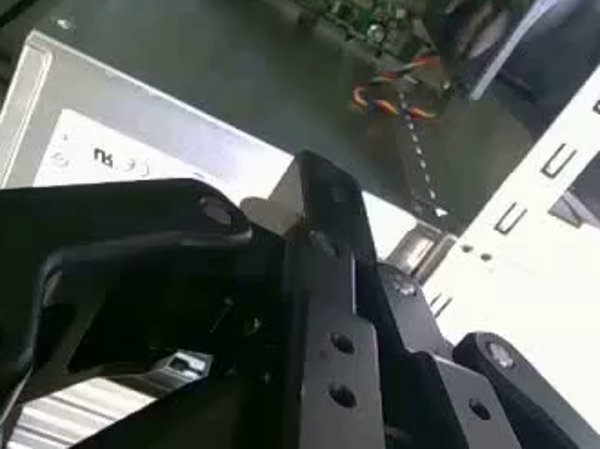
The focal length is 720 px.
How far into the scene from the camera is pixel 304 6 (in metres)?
0.337

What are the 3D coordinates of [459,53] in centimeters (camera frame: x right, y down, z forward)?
(5.2, -5.6, 23.4)

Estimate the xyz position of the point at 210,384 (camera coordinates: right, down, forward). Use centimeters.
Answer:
(-1.1, 1.9, 8.7)

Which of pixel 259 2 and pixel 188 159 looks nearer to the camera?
pixel 188 159

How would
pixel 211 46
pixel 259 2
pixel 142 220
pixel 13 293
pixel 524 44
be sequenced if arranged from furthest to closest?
pixel 259 2 > pixel 211 46 > pixel 524 44 > pixel 142 220 > pixel 13 293

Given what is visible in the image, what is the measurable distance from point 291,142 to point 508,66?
0.226 feet

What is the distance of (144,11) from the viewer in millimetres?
251

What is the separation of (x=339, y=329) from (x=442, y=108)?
21.2 centimetres

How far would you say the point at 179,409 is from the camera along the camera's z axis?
0.263 ft

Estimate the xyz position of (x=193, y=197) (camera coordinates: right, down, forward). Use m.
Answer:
(-0.017, -0.004, 0.112)

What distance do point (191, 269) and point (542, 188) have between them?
137 millimetres

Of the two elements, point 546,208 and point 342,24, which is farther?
point 342,24

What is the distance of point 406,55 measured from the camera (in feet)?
1.140

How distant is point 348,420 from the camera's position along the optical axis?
79 millimetres

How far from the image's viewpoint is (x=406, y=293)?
123mm

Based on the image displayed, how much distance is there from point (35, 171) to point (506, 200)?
14.4 centimetres

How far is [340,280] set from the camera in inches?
4.32

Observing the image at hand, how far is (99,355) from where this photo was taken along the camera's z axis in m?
0.100

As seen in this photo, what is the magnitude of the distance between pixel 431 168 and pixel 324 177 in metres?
0.131

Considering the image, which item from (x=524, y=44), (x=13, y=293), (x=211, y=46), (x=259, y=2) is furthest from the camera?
(x=259, y=2)

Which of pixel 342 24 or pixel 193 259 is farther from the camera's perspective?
pixel 342 24

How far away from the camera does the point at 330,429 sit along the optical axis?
0.248 feet

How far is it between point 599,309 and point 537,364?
0.055m
